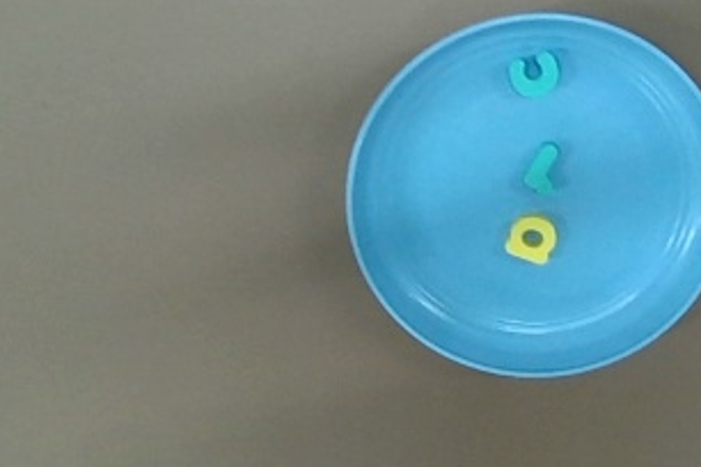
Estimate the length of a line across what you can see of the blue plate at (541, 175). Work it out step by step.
Real span: about 19.7 cm
Edge pixels: (539, 14), (539, 376)
Span in pixels = 376 - 14 = 362 px
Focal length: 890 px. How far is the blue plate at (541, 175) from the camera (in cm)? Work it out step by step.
Distance from the camera = focal length * real span / span in pixels = 890 * 19.7 / 362 = 48.4 cm
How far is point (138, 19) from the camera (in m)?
0.452
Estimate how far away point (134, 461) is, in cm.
53.5
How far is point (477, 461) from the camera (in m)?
0.534
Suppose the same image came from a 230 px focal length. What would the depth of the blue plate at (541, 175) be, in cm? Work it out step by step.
Distance from the camera = focal length * real span / span in pixels = 230 * 19.7 / 362 = 12.5 cm
